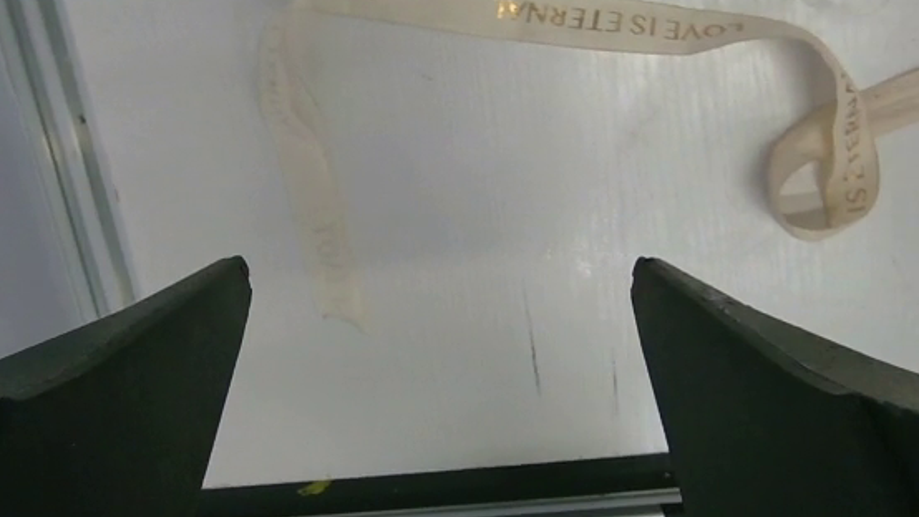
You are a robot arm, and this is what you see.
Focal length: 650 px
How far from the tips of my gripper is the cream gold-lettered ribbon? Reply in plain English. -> 24.1 cm in a straight line.
